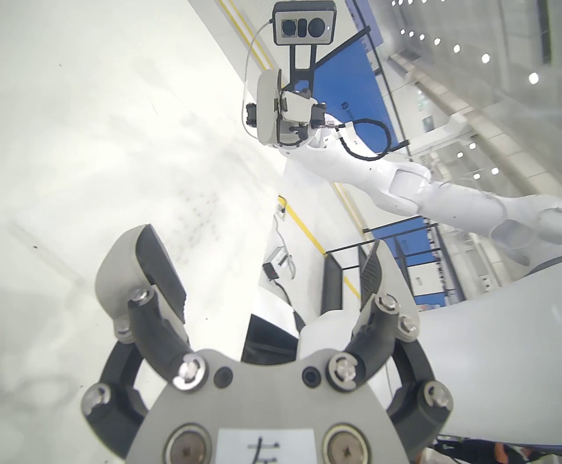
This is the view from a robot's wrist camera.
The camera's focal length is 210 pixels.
depth of the surface at <294, 217>
(Unit: inches) Number only.
81.0
What's the depth of the surface at <120, 62> in this frame? (Unit: inches) Number only.
10.5
which is deeper the surface at <142, 210> or the surface at <478, 87>
surface at <478, 87>
For my depth test, please say which of the surface at <439, 321> and the surface at <334, 17> is the farther object.
surface at <439, 321>
